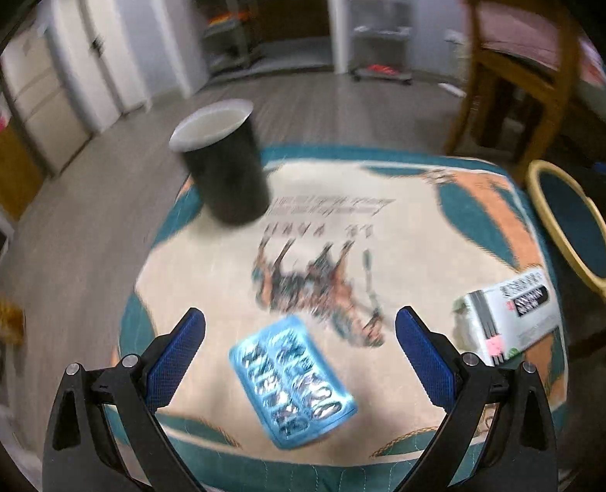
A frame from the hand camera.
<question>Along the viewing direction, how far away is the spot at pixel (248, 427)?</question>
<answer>Roughly 14.1 centimeters.</answer>
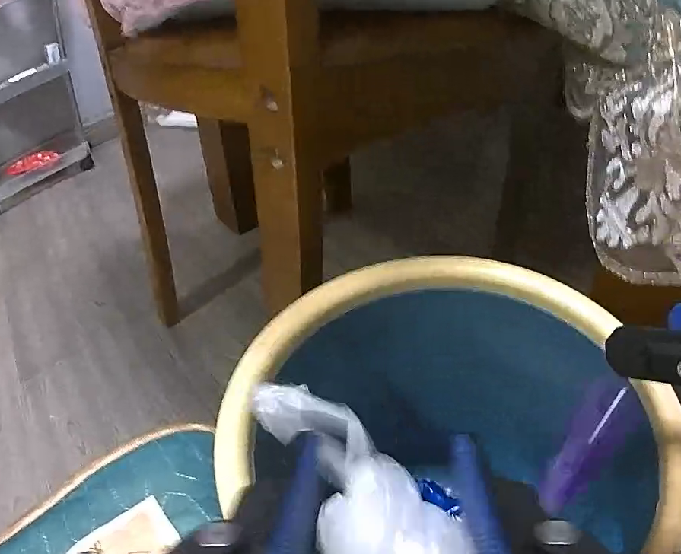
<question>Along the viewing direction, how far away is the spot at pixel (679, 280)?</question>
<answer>Roughly 24.3 centimeters.</answer>
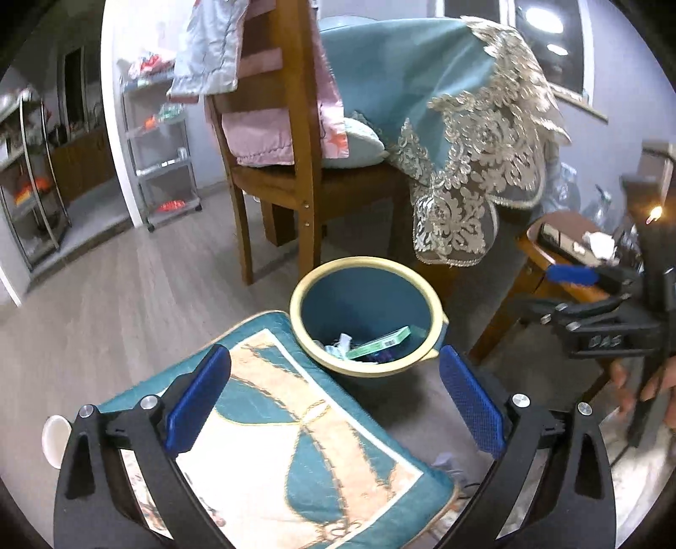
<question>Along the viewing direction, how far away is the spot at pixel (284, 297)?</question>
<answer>Roughly 82.1 centimeters.</answer>
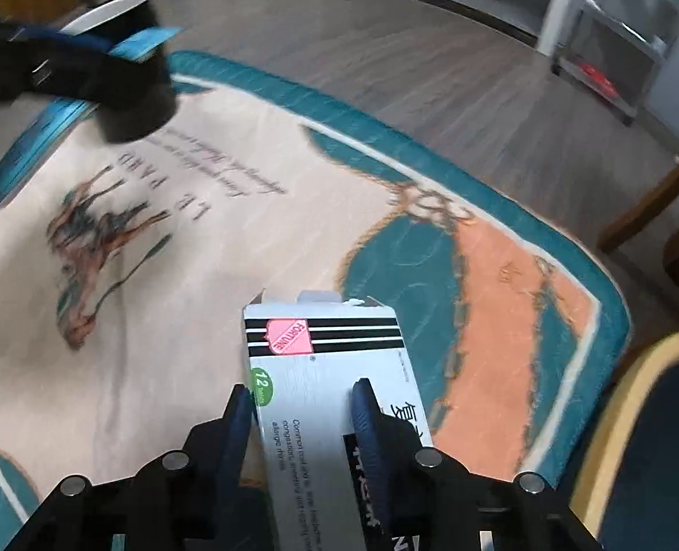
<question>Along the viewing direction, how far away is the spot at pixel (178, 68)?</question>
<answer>Roughly 29.7 centimeters.</answer>
